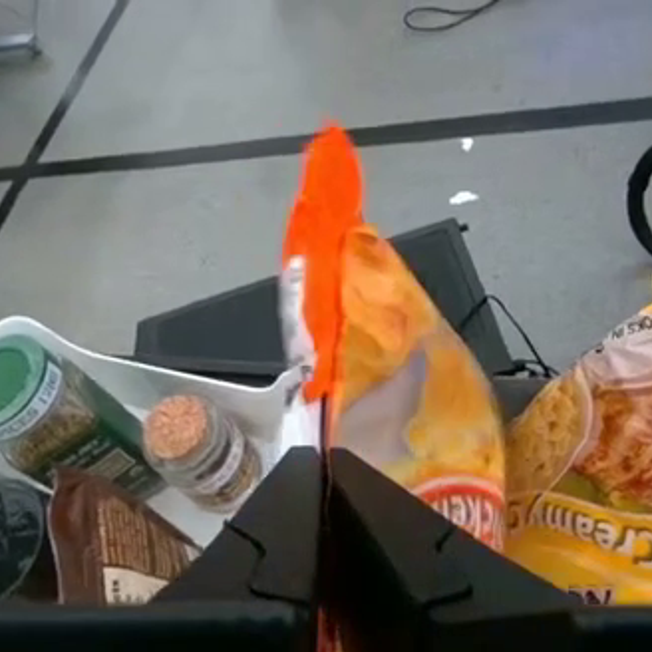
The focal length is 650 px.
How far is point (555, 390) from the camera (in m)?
0.198
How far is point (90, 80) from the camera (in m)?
2.350
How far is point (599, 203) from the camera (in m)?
1.332
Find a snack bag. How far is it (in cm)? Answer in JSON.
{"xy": [637, 503], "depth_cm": 15.8}
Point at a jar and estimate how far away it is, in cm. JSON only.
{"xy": [199, 450], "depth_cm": 27.4}
